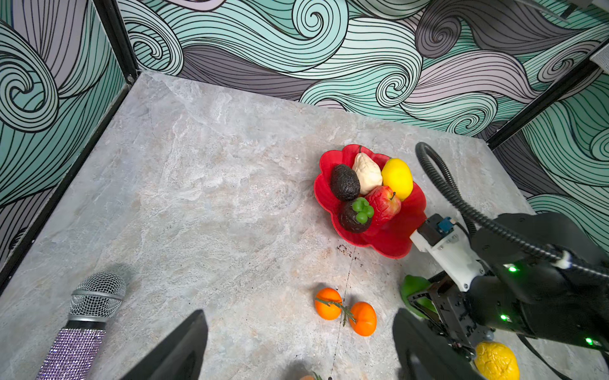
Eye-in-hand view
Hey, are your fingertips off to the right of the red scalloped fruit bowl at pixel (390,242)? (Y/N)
N
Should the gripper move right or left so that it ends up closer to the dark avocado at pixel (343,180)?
right
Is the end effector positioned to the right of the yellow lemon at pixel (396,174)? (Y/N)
N
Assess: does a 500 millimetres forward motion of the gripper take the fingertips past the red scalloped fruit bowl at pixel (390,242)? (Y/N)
Y
